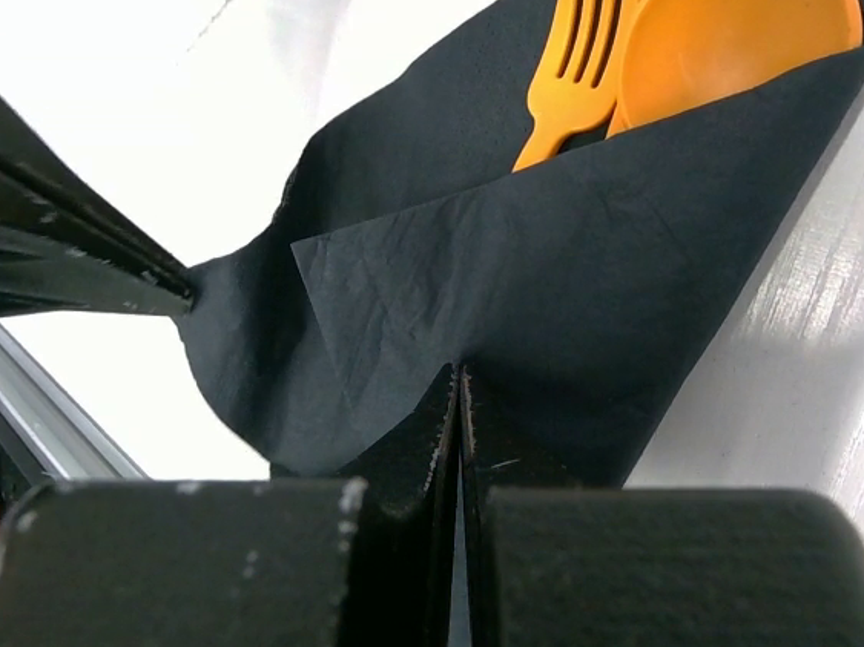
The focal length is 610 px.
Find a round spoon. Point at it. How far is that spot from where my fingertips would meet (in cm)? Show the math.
Where the fingertips would meet: pixel (453, 373), depth ≈ 14.9 cm
Round spoon: pixel (745, 9), depth ≈ 11.8 cm
Ahead = object depth - fingertip depth = 11.8 - 14.9 = -3.1 cm
Right of the fingertips ≈ 5.8 cm
Down from the fingertips ≈ -7.6 cm
Straight-line distance = √(ahead² + right² + down²) = √((-3.1)² + 5.8² + (-7.6)²) = 10.1 cm
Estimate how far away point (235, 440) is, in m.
0.233
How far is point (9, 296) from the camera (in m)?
0.142
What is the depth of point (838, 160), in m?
0.118
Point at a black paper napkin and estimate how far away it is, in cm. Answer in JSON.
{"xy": [580, 275], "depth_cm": 14.0}
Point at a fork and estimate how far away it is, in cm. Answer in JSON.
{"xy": [571, 98], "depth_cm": 14.5}
